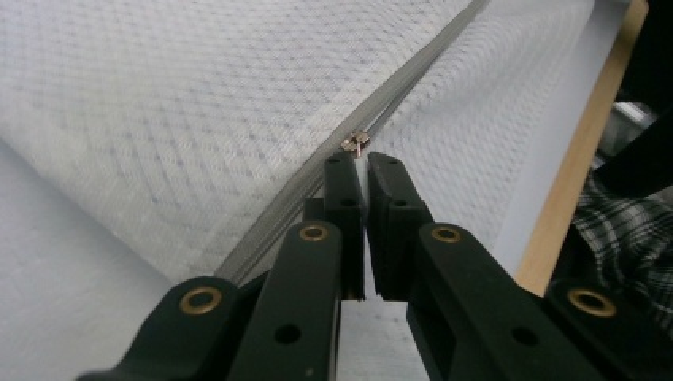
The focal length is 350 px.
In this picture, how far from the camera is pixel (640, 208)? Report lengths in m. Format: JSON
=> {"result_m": 0.311}
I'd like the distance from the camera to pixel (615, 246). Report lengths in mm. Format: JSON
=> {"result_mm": 286}
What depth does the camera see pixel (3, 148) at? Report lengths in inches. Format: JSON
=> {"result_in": 4.9}
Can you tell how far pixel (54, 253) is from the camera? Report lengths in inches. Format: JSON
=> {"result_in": 4.6}
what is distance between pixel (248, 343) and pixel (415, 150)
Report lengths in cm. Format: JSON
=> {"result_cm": 13.1}
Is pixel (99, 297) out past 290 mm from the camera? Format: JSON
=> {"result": false}
